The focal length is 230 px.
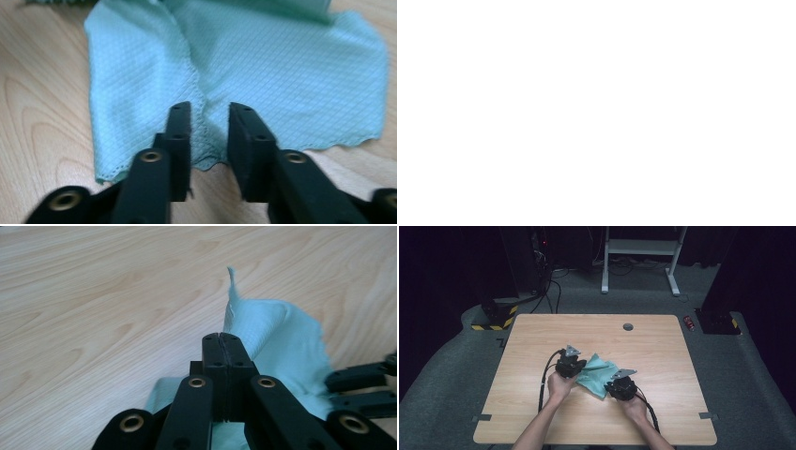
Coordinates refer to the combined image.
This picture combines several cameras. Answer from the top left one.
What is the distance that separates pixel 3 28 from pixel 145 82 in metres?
0.136

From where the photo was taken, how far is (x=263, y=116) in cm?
10.5

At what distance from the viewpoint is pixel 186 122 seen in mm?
83

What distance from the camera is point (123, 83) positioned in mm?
119

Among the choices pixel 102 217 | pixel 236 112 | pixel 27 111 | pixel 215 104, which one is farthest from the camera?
pixel 27 111

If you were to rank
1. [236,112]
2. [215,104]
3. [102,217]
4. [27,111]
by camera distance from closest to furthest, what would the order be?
[102,217] < [236,112] < [215,104] < [27,111]

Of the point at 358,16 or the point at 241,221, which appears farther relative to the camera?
the point at 358,16

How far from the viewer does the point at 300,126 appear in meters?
0.101

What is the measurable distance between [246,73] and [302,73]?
27 mm

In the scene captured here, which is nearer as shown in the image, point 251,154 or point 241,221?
point 251,154

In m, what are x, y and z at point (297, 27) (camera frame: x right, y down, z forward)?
(0.055, -0.048, 0.130)

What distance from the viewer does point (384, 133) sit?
113 millimetres

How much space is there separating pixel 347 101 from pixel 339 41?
3.4 centimetres

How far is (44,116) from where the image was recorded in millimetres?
129

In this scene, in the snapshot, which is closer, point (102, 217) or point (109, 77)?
point (102, 217)

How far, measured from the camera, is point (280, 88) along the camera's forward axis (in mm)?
112

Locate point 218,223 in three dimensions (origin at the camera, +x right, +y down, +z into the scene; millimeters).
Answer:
(9, 48, 98)

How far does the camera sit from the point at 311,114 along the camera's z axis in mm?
103

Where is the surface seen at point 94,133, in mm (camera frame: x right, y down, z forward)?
(-50, 11, 108)

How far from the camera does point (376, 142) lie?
0.111m

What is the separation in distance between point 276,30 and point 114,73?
93 millimetres

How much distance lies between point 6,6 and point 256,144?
22.6 cm

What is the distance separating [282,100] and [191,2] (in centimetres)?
9.4
